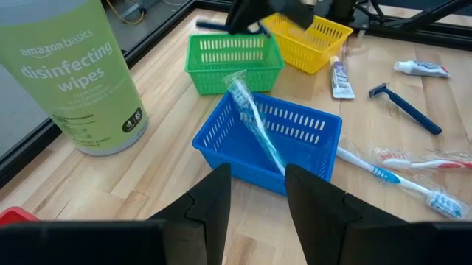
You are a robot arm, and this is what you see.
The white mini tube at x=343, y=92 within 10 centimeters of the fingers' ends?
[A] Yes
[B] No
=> [B]
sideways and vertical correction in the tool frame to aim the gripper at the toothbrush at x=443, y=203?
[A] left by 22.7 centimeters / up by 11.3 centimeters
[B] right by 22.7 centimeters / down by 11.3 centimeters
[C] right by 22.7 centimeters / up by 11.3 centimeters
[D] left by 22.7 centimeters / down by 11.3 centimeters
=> [B]
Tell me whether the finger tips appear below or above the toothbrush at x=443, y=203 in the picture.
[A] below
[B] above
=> [B]
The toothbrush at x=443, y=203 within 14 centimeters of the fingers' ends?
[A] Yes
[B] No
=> [B]
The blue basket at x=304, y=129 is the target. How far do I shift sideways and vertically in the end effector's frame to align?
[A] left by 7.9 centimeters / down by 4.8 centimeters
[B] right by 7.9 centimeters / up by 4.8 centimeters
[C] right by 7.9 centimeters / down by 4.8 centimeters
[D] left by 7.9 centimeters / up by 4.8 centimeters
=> [C]
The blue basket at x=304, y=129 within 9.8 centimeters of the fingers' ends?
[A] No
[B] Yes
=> [A]
